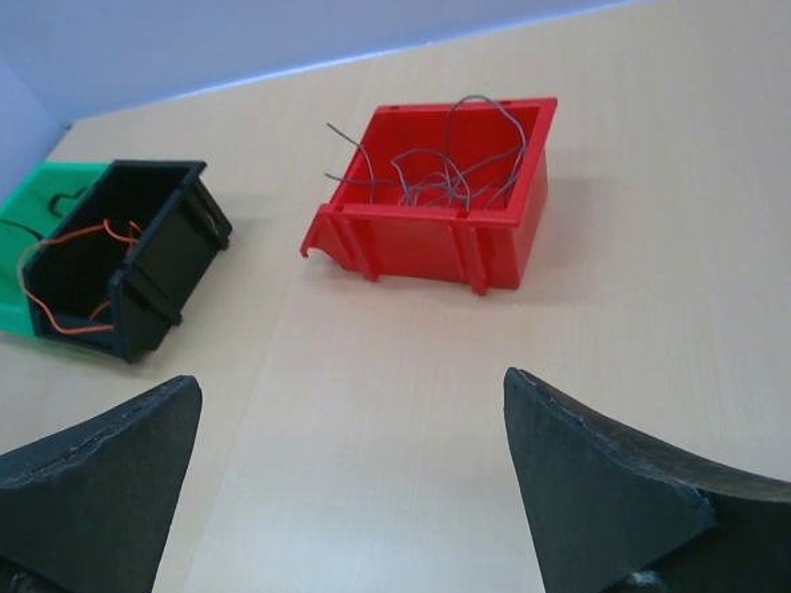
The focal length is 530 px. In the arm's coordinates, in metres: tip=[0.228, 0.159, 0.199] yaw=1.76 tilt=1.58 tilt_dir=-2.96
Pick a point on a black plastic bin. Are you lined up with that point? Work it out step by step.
Black plastic bin: at (139, 290)
Where the gripper would land if it went straight down: (474, 560)
Gap right in the picture ≈ -0.219 m
Gap up in the picture ≈ 0.199 m
Picture right, in the arm's axes = (cos(yaw), sin(yaw)) = (cos(1.76), sin(1.76)) = (-0.188, 0.982)
Picture up, in the arm's axes = (-sin(yaw), cos(yaw)) = (-0.982, -0.188)
Move = gap right × picture right + gap up × picture up = -0.219 × (-0.188, 0.982) + 0.199 × (-0.982, -0.188) = (-0.154, -0.252) m
Goal = tip + move = (0.228, 0.159) + (-0.154, -0.252) = (0.074, -0.093) m
Length of the move = √((-0.154)² + (-0.252)²) = 0.295 m
Lined up (within 0.02 m)? 0.295 ≥ 0.02, so no
